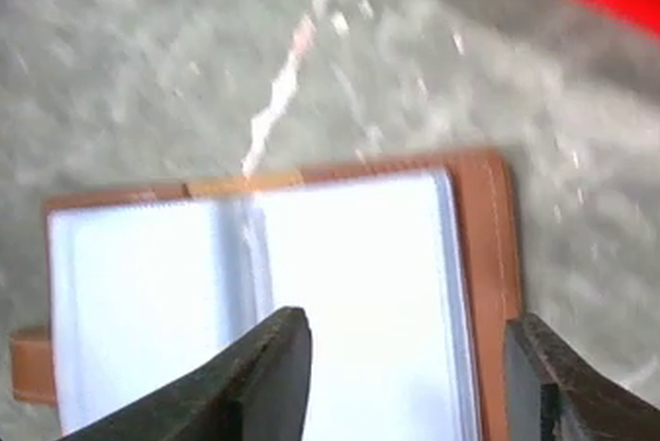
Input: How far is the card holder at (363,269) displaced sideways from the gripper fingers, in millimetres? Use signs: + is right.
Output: -15
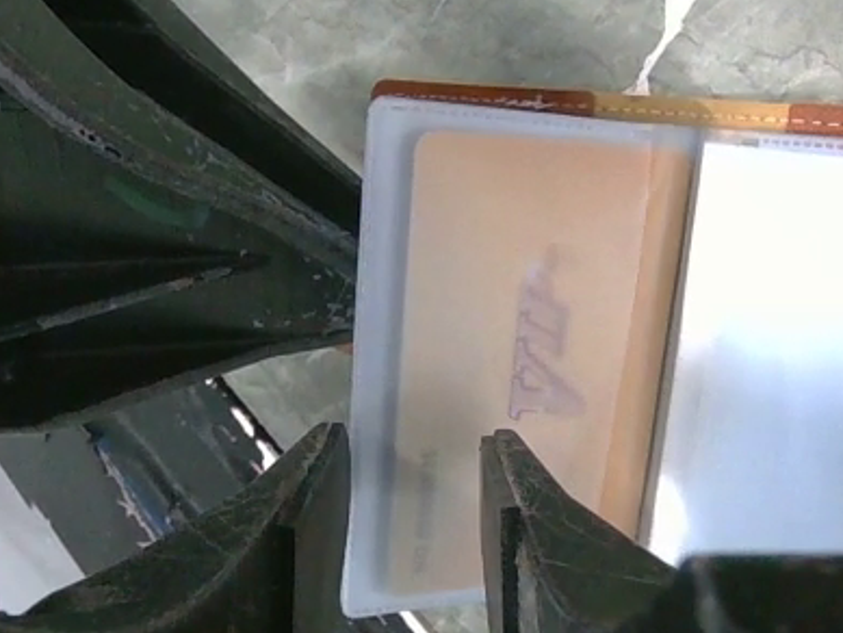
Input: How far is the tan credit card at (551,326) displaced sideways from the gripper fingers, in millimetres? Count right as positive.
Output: +22
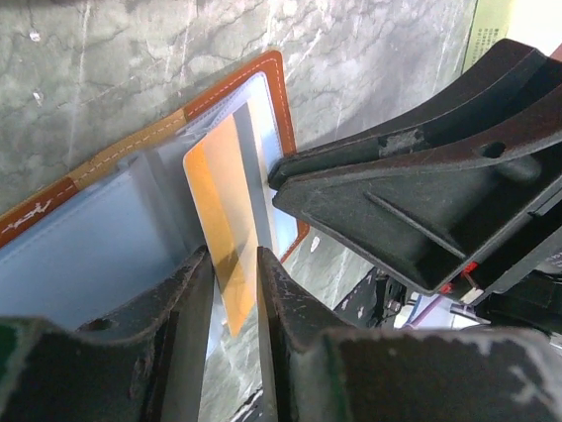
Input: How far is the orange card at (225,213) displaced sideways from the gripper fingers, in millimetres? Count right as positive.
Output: -11
